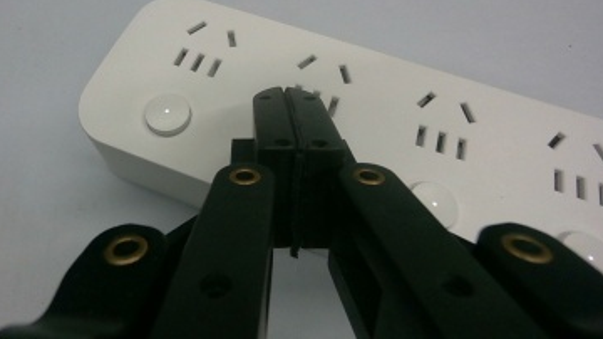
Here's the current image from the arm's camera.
- What's the round white push button at (168,109)'s width? Report lengths in mm.
- The physical width of the round white push button at (168,109) comes out to 15 millimeters.
